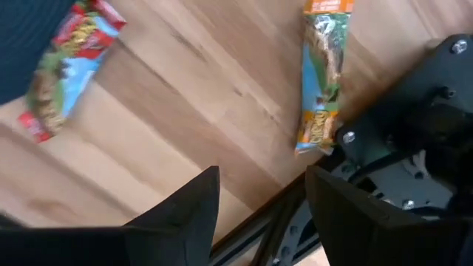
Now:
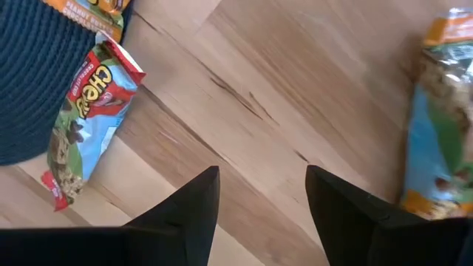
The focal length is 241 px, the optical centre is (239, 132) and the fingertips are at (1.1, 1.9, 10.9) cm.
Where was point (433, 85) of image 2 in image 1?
[310, 39]
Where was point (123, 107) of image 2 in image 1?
[102, 53]
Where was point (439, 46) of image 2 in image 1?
[312, 15]
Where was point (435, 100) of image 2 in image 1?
[312, 48]
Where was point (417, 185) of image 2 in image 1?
[307, 105]
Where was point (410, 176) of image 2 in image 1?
[304, 101]
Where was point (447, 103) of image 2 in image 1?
[317, 49]
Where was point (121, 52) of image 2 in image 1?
[105, 6]
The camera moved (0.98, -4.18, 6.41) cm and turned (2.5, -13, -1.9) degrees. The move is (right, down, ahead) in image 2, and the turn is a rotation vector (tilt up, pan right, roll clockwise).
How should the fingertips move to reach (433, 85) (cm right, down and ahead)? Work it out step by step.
Same point in image 1: (310, 39)
Lens distortion: small
With the camera's turn undone = (310, 39) rotated by (-2.5, 13, 1.9) degrees = (376, 46)
Parallax in x = 376 - 433 = -57 px
Pixels from centre = 376 - 239 = 137 px
Depth = (focal length × move right - pixels from centre × move ahead) / parallax = (241 × 0.98 - 137 × 6.41) / (-57) = (236.18 - 878.17) / (-57) = -641.99 / (-57) = 11.3 cm
Right of the camera = (x - centre x) × depth / focal length = (433 - 239) × 11.3 / 241 = 9.1 cm
Down from the camera = (y - centre y) × depth / focal length = (85 - 132) × 11.3 / 241 = -2.2 cm
Offset = (right, down, depth) - fingertips = (9.1, -2.2, 11.3) - (1.1, 1.9, 10.9) = (8.0, -4.1, 0.4) cm
Between the fingers? no
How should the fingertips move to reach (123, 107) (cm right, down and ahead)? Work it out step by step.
Same point in image 1: (102, 53)
Lens distortion: small
With the camera's turn undone = (102, 53) rotated by (-2.5, 13, 1.9) degrees = (170, 68)
Parallax in x = 170 - 123 = 47 px
Pixels from centre = 170 - 239 = -69 px
Depth = (focal length × move right - pixels from centre × move ahead) / parallax = (241 × 0.98 - (-69) × 6.41) / 47 = (236.18 - (-442.29)) / 47 = 678.47 / 47 = 14.4 cm
Right of the camera = (x - centre x) × depth / focal length = (123 - 239) × 14.4 / 241 = -6.9 cm
Down from the camera = (y - centre y) × depth / focal length = (107 - 132) × 14.4 / 241 = -1.5 cm
Offset = (right, down, depth) - fingertips = (-6.9, -1.5, 14.4) - (1.1, 1.9, 10.9) = (-8.0, -3.4, 3.5) cm
Between the fingers? no
